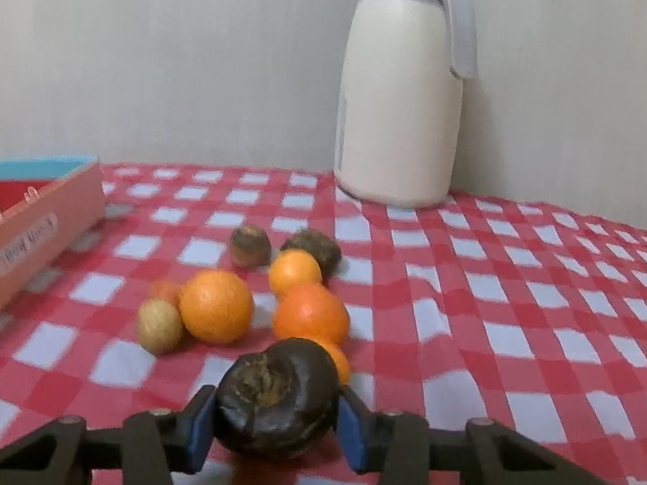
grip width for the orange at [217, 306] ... 38 mm
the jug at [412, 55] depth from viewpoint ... 313 mm
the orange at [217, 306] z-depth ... 202 mm
